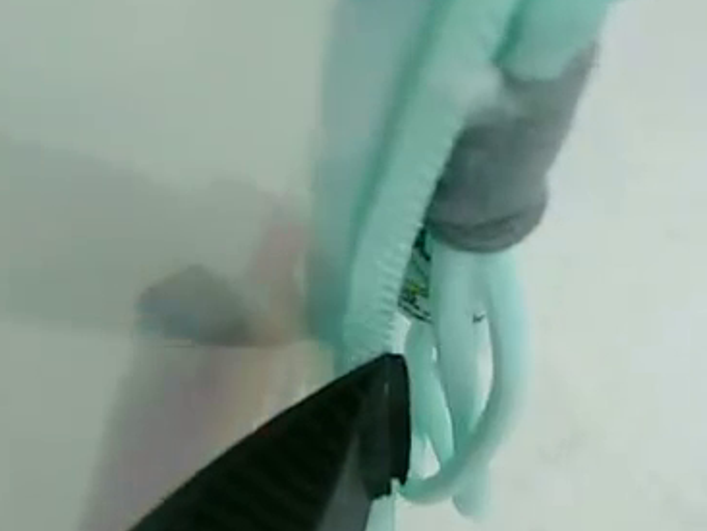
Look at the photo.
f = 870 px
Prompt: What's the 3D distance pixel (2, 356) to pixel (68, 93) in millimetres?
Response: approx. 92 millimetres

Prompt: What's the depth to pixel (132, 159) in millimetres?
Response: approx. 286 millimetres

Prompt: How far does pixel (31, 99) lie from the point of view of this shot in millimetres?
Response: approx. 295 millimetres

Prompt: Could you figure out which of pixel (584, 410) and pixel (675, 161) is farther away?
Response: pixel (675, 161)

